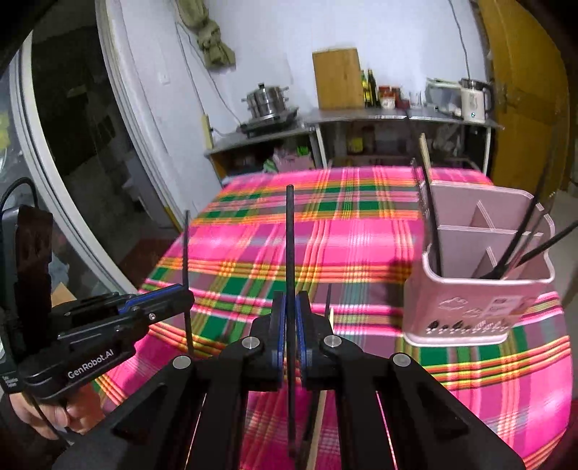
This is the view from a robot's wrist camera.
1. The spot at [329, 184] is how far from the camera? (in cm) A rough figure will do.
51 cm.
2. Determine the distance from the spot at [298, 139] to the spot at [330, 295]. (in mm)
1131 mm.
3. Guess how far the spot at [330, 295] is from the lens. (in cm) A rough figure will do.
28 cm.
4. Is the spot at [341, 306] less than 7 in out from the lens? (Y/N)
N.
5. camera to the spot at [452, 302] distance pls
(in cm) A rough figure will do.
14 cm.
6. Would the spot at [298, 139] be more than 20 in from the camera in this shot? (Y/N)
Y.
